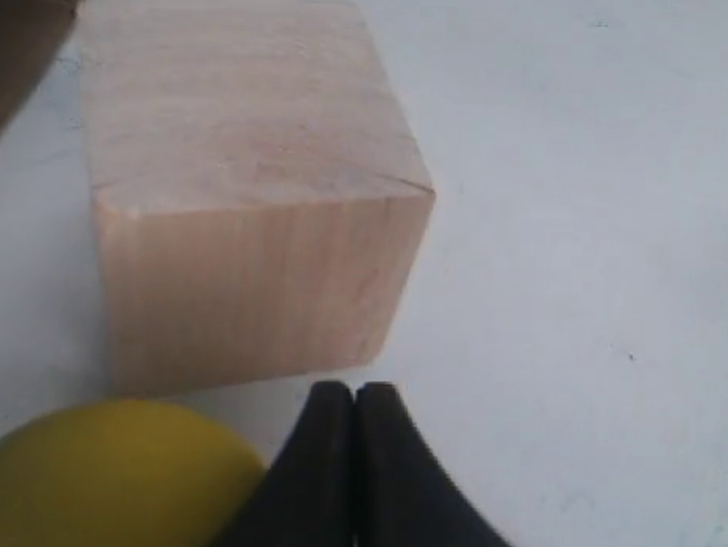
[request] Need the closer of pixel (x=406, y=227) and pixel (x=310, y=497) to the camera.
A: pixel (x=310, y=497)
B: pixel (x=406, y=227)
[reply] A
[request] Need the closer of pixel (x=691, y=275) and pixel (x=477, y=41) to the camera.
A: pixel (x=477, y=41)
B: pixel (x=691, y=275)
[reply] B
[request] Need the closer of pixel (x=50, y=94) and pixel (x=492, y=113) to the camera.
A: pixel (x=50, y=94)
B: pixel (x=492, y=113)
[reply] A
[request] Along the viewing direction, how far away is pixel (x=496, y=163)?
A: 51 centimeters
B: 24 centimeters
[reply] B
